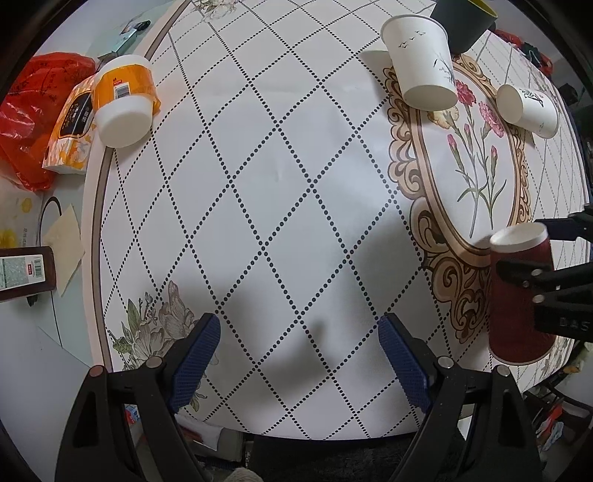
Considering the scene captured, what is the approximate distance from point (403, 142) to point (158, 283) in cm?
36.2

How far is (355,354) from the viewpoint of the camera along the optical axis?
9.72 inches

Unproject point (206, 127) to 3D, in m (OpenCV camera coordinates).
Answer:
(-0.120, -0.162, 0.249)

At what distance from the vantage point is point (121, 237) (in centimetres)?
26.0

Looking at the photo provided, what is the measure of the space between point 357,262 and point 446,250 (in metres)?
0.12

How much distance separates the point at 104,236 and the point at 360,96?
424 millimetres

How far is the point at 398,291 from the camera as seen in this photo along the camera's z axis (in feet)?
0.80

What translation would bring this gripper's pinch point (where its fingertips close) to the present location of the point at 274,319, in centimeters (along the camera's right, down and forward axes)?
(-2.8, 4.4, 12.2)

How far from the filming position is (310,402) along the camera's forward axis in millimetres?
253

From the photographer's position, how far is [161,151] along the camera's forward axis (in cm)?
25.3

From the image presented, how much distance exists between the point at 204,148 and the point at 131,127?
11.8cm

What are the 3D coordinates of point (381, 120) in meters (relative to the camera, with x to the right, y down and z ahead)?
(0.105, -0.164, 0.237)

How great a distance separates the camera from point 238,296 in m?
0.25

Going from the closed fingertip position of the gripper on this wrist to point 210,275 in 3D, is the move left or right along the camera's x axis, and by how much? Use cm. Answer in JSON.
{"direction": "left", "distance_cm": 10.4}

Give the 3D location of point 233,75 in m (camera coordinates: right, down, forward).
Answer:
(-0.093, -0.252, 0.245)

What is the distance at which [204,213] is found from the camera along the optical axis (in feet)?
0.83

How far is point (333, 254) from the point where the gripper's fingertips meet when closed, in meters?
0.12

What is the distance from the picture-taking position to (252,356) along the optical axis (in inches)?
10.03

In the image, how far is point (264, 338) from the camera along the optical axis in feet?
0.83

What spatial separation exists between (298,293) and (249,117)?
8.86 inches

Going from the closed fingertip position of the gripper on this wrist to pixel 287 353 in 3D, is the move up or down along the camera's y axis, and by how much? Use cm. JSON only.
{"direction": "down", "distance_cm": 8.7}

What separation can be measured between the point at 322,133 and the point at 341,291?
18.2 cm
